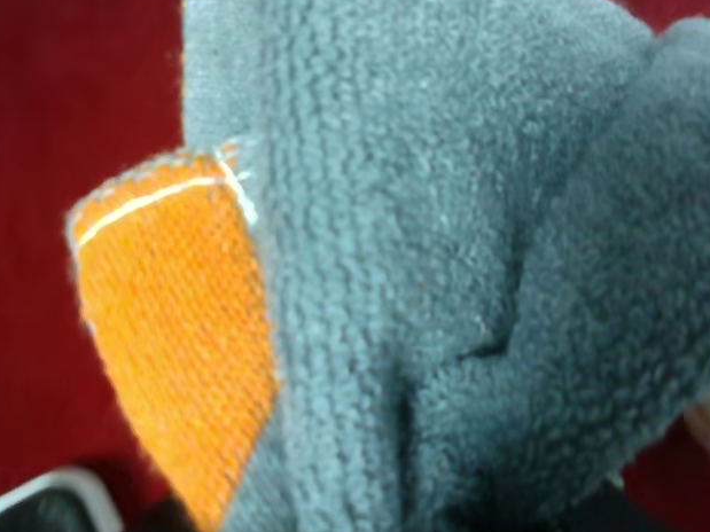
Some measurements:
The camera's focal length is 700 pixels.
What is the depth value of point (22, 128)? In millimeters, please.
~278 mm
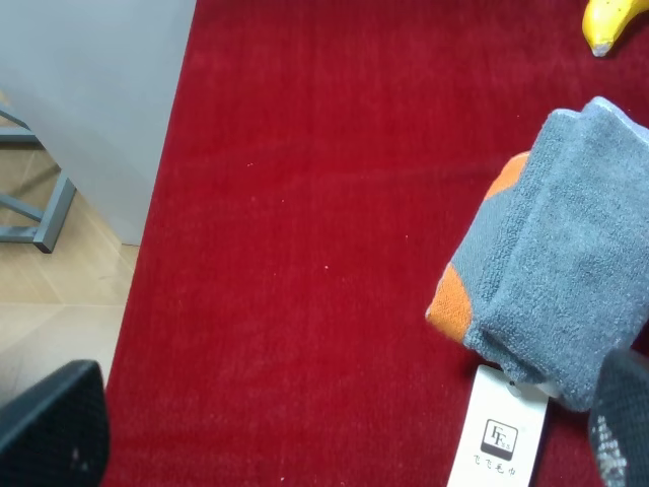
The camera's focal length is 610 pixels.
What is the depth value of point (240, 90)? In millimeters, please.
~500 mm
